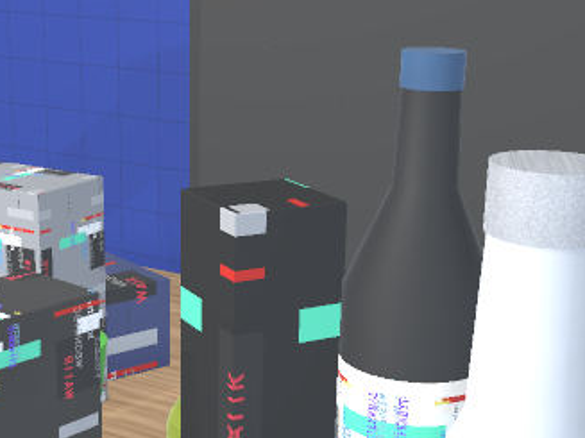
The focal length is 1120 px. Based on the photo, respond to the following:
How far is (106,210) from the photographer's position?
1228 millimetres

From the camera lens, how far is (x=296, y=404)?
63.8 centimetres

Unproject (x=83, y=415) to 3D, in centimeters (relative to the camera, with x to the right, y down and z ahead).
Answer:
(-11.5, 10.8, 60.8)

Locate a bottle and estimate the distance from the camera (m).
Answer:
(403, 329), 0.520 m

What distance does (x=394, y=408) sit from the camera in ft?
1.739

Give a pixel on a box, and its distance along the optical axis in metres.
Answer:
(260, 362), 0.619 metres

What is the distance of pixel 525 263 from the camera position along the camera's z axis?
0.257 metres

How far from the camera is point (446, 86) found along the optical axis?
1.690ft

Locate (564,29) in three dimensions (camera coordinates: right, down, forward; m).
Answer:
(0.179, -0.124, 0.748)

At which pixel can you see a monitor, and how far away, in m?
(568, 50), 0.750 m

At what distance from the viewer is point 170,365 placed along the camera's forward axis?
3.081 ft

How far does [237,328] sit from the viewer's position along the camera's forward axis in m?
0.606

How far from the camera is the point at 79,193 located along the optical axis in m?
0.799
